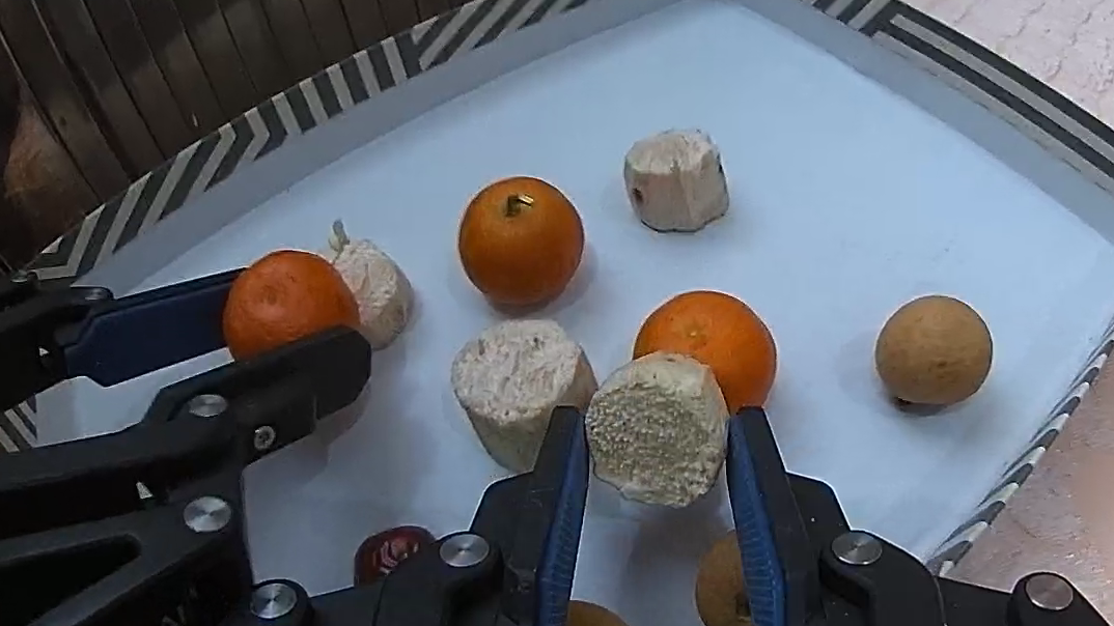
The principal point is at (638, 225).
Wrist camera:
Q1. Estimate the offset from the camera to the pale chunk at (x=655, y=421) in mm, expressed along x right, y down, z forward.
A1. [2, 29, 114]

